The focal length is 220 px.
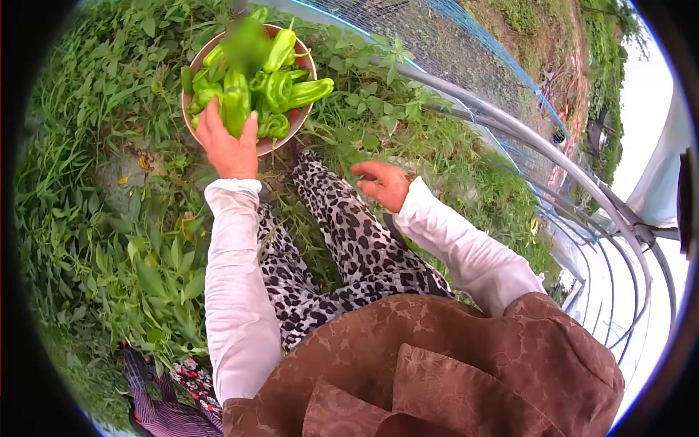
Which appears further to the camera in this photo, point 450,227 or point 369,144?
point 369,144

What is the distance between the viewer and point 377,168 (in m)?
0.368

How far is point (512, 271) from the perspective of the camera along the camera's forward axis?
0.244m

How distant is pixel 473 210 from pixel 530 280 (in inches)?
46.59

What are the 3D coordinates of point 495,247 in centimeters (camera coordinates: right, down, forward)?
(21.8, 6.7, 29.5)

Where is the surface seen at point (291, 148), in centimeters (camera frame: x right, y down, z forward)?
(-25.4, -22.3, 84.0)

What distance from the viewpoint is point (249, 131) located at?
0.280m

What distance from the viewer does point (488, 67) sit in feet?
4.408

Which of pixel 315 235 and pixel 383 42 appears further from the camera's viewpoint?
pixel 315 235

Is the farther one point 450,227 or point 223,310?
point 450,227

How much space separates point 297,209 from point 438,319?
1.746 feet

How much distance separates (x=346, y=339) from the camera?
0.833 feet

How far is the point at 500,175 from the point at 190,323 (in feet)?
6.537

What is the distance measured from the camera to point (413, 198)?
0.331 metres

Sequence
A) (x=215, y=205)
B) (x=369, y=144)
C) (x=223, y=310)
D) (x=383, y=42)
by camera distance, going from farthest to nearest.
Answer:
(x=369, y=144), (x=383, y=42), (x=215, y=205), (x=223, y=310)

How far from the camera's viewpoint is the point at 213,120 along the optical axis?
0.250 m

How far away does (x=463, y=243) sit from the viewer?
308 mm

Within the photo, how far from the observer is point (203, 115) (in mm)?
255

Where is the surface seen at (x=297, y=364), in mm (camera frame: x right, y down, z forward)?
(-64, 176, 194)

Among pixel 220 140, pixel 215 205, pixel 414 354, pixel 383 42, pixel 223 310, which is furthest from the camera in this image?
pixel 383 42

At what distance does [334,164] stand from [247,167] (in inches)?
21.80

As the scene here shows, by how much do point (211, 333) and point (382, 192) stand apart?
321 mm

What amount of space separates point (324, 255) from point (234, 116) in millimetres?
557
